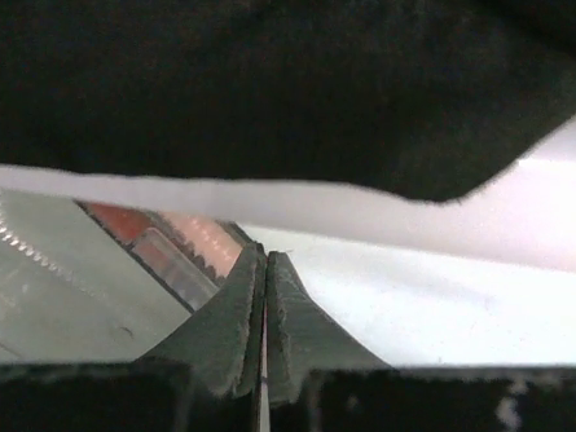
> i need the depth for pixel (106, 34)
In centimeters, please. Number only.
6.8
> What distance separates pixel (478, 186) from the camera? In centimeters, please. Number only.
6.2
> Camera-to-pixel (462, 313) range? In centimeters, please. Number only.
20.7
